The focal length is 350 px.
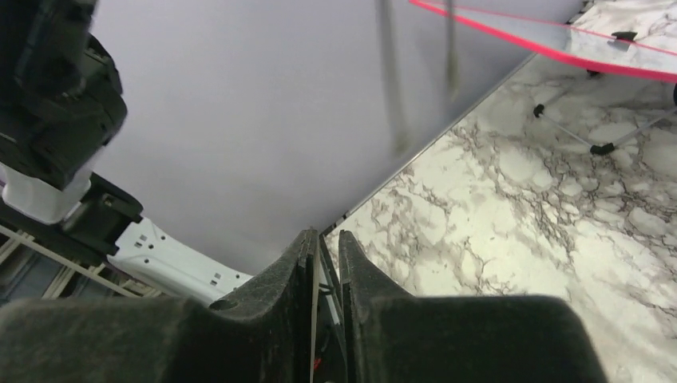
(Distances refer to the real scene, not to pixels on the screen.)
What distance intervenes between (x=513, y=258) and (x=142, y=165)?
0.640 metres

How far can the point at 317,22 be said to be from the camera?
0.606 m

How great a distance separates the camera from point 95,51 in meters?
0.212

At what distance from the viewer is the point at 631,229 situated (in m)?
0.372

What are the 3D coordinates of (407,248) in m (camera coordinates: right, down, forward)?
(0.110, 0.090, 0.571)

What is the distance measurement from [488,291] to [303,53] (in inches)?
19.31

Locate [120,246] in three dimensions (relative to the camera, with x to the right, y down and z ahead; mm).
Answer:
(-269, 65, 421)

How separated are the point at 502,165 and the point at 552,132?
86 mm

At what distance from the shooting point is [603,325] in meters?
0.336

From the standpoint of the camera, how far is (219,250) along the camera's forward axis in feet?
2.527

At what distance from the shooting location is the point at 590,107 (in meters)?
0.509

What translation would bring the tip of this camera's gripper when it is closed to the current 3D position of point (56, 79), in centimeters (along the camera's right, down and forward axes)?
(-14.4, -7.9, 3.1)

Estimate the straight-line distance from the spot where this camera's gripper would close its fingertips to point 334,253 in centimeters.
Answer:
55.5

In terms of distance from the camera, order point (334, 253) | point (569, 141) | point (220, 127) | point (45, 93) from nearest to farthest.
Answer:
1. point (45, 93)
2. point (569, 141)
3. point (220, 127)
4. point (334, 253)

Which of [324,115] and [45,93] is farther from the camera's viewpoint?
[324,115]

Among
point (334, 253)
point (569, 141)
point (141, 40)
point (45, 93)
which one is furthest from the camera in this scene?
point (334, 253)

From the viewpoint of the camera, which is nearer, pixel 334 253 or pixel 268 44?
pixel 268 44

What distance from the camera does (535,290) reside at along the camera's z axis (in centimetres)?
39.9

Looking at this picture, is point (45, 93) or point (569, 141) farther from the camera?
point (569, 141)

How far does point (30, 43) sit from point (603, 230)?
51.3 centimetres

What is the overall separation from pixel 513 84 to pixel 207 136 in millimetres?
591

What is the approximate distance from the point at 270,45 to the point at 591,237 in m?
0.556

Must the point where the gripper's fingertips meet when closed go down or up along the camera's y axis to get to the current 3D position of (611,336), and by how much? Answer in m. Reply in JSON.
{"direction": "down", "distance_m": 0.118}

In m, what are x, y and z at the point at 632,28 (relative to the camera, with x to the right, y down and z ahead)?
(0.471, -0.267, 0.552)

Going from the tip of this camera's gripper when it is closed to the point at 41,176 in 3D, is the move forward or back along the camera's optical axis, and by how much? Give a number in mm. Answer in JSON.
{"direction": "forward", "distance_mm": 78}

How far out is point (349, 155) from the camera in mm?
738

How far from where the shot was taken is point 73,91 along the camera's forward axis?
7.63 inches
